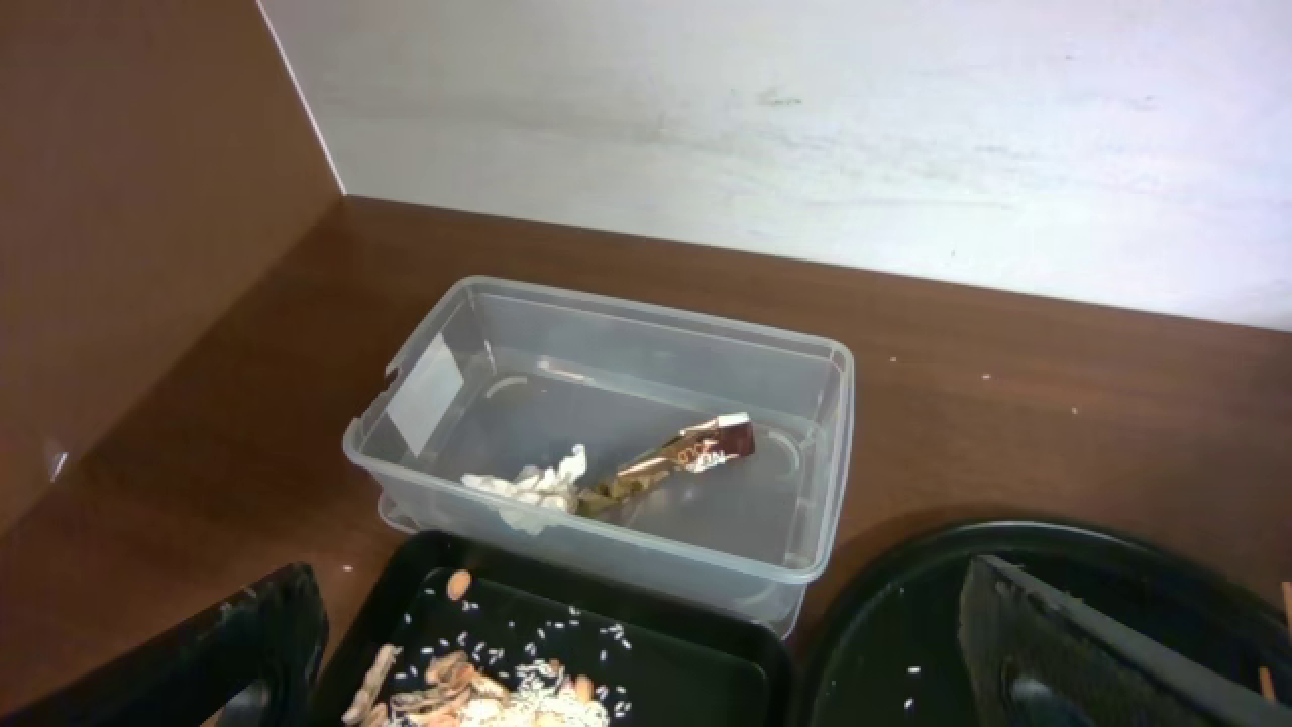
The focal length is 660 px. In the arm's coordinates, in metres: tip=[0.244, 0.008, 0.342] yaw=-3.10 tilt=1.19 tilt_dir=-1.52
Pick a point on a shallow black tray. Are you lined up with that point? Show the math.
Shallow black tray: pixel (701, 673)
Spot straight below the gripper: below the image
Gap right in the image ≈ 0.025 m
Gap up in the image ≈ 0.096 m
Image right, in the arm's axes = (cos(yaw), sin(yaw)) = (cos(-3.10), sin(-3.10)) = (-0.999, -0.042)
Image up, in the arm's axes = (-sin(yaw), cos(yaw)) = (0.042, -0.999)
Move = gap right * image right + gap up * image up = 0.025 * (-0.999, -0.042) + 0.096 * (0.042, -0.999) = (-0.021, -0.097) m
Target = tip + move = (0.244, 0.008) + (-0.021, -0.097) = (0.223, -0.089) m
Distance to move = sqrt((-0.021)^2 + (-0.097)^2) = 0.099 m
Lined up (within 0.02 m)? 0.099 >= 0.02, so no
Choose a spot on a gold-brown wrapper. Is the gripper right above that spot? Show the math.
Gold-brown wrapper: pixel (711, 443)
Spot straight below the gripper: below the image
Gap right in the image ≈ 0.040 m
Gap up in the image ≈ 0.254 m
Image right, in the arm's axes = (cos(yaw), sin(yaw)) = (cos(-3.10), sin(-3.10)) = (-0.999, -0.042)
Image up, in the arm's axes = (-sin(yaw), cos(yaw)) = (0.042, -0.999)
Move = gap right * image right + gap up * image up = 0.040 * (-0.999, -0.042) + 0.254 * (0.042, -0.999) = (-0.029, -0.255) m
Target = tip + move = (0.244, 0.008) + (-0.029, -0.255) = (0.215, -0.247) m
Distance to move = sqrt((-0.029)^2 + (-0.255)^2) = 0.257 m
Lined up (within 0.02 m)? 0.257 >= 0.02, so no
